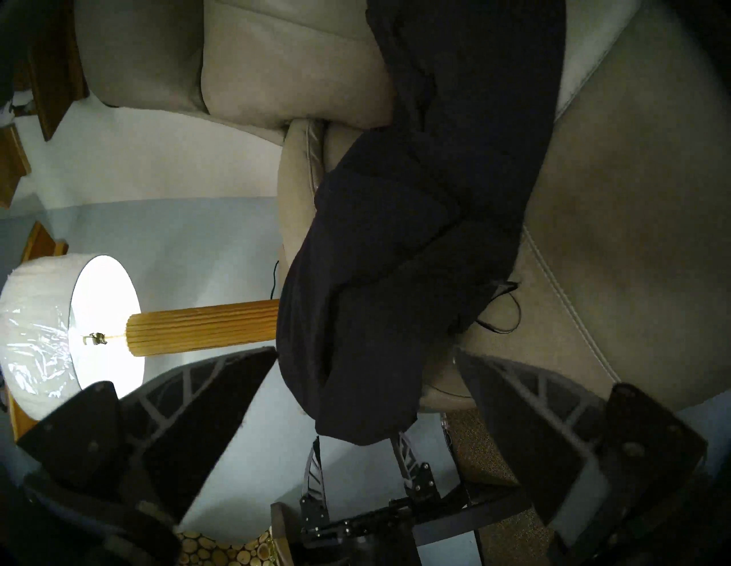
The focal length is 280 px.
1. The spot at pixel x=92, y=356 or the spot at pixel x=589, y=151, farther from camera?
A. the spot at pixel x=92, y=356 B. the spot at pixel x=589, y=151
A.
2. Please determine whether the spot at pixel x=473, y=265 is closer to the camera than the spot at pixel x=183, y=461.
A. No B. Yes
A.
3. Less than 29 cm from the camera: is that where the spot at pixel x=616, y=212 is?
A. Yes B. No
A.
4. please estimate depth for the spot at pixel x=500, y=272
A. 23.5 cm B. 72.6 cm C. 49.9 cm D. 34.3 cm
A.
